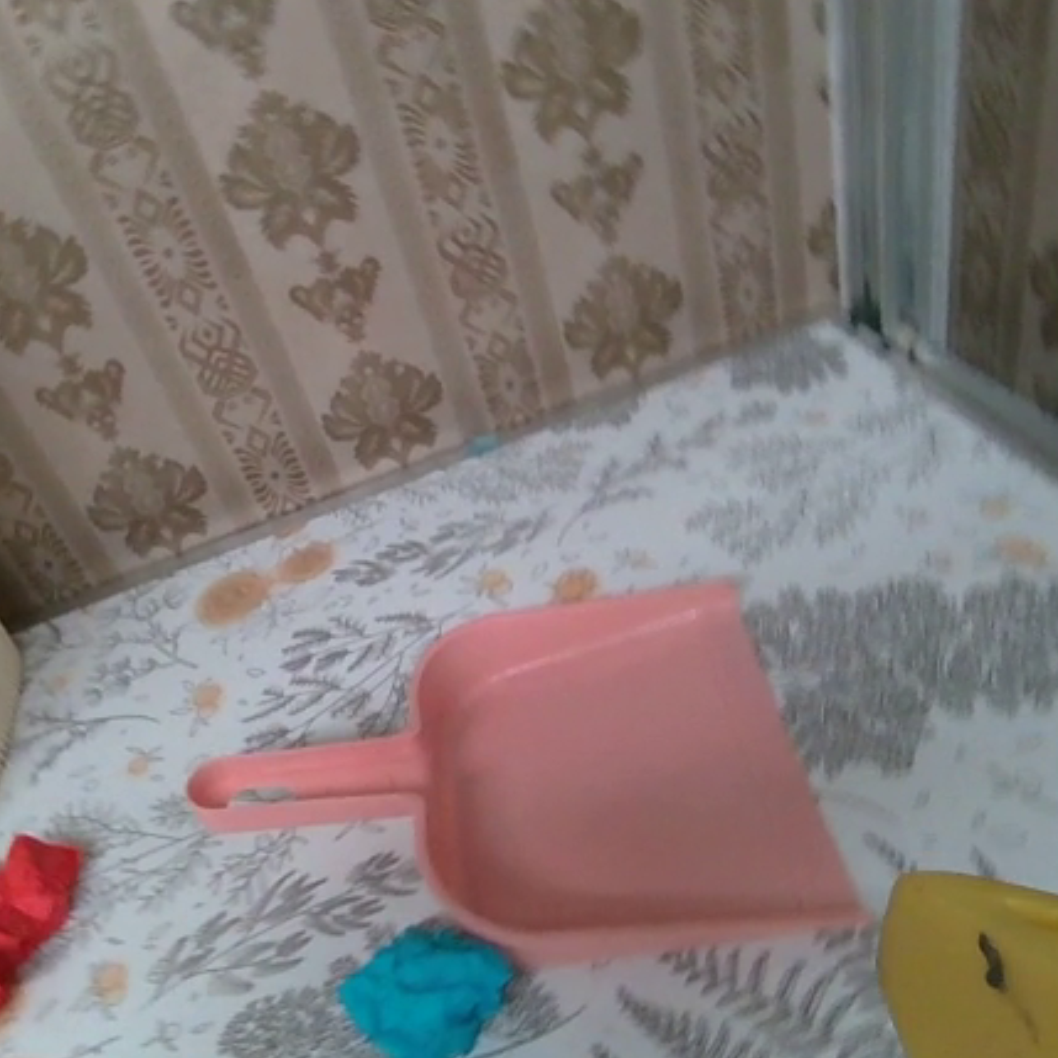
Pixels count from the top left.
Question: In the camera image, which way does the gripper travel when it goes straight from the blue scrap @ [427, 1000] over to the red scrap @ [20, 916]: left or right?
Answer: Left.

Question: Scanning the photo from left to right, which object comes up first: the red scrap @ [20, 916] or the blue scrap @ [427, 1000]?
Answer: The red scrap.

